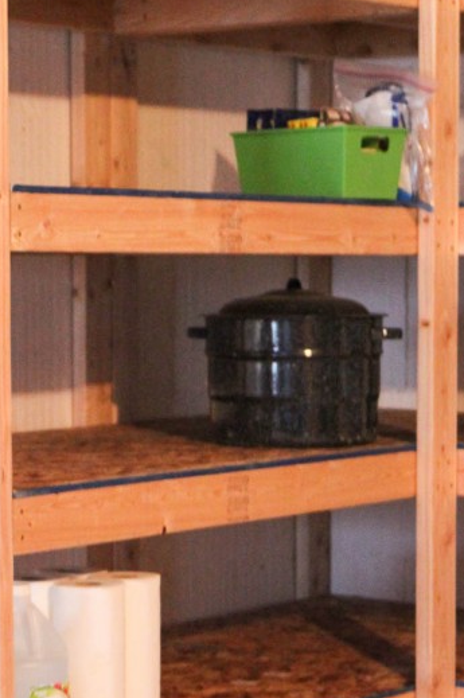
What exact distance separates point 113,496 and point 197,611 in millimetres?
1718

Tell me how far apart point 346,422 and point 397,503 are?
1.38m

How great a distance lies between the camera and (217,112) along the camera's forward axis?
5.15 m

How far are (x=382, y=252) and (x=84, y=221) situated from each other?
0.93 metres

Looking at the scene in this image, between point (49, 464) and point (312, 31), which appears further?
point (312, 31)

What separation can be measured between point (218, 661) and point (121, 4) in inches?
60.2

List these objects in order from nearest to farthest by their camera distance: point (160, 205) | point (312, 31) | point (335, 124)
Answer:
point (160, 205) → point (335, 124) → point (312, 31)

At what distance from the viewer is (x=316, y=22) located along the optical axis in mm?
4589

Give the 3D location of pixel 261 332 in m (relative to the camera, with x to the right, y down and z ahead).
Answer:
(0.06, -0.03, 4.10)

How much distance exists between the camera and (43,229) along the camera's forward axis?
326 centimetres

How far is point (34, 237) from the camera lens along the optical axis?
10.6 ft

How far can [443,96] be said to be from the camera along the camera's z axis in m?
4.17

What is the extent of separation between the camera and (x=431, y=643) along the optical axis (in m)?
4.17

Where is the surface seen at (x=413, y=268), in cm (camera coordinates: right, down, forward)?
(50, -22, 536)

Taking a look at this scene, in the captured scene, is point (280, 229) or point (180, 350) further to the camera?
point (180, 350)

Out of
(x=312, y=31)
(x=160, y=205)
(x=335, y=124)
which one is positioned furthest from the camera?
(x=312, y=31)

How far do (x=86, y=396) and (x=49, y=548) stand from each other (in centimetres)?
140

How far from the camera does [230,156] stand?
5.19m

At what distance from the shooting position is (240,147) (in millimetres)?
4248

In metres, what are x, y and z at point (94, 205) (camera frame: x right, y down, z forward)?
(-0.23, -0.25, 3.34)

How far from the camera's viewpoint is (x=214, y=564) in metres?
5.15

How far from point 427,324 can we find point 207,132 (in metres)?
1.19
